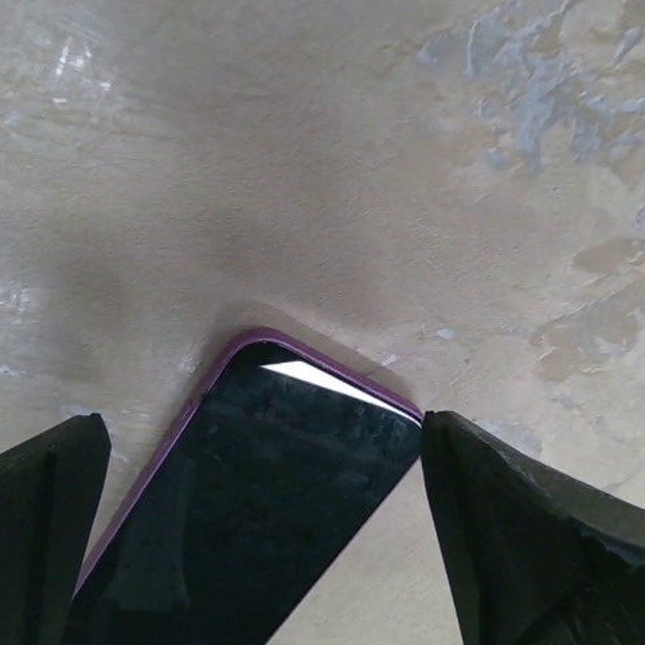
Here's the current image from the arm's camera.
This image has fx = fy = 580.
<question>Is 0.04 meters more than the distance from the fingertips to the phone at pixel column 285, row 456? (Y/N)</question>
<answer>Y</answer>
